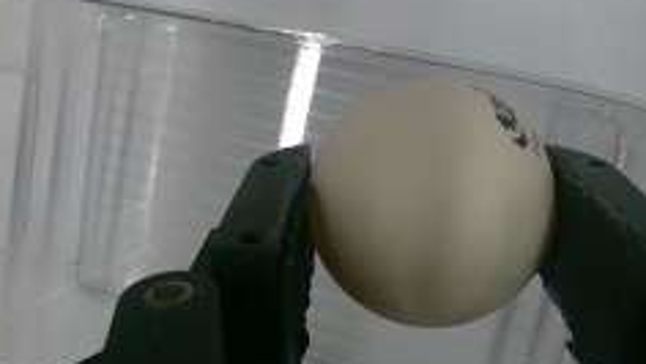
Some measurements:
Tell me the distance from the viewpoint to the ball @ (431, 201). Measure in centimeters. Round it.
7 cm
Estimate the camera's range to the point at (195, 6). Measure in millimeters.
287 mm
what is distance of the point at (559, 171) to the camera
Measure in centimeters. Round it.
8 cm
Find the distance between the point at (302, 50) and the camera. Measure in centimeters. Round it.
27 cm
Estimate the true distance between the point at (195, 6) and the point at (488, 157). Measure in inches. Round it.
9 in
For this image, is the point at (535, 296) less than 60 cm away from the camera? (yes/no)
Yes
